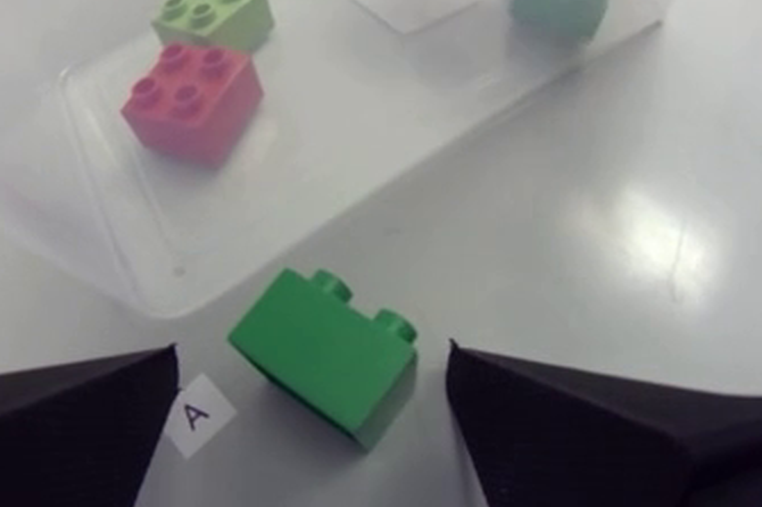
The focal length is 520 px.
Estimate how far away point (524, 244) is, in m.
0.126
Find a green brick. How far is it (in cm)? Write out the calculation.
Position in the image: (330, 348)
Endpoints: (296, 397), (361, 309)
Apparent size = sqrt((361 - 296)^2 + (397 - 309)^2) = 109 px
Actual size: about 1.9 cm
Distance from the camera = focal length * actual size / apparent size = 520 * 1.9 / 109 = 9.1 cm
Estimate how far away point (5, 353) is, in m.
0.139
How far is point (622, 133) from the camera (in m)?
0.138
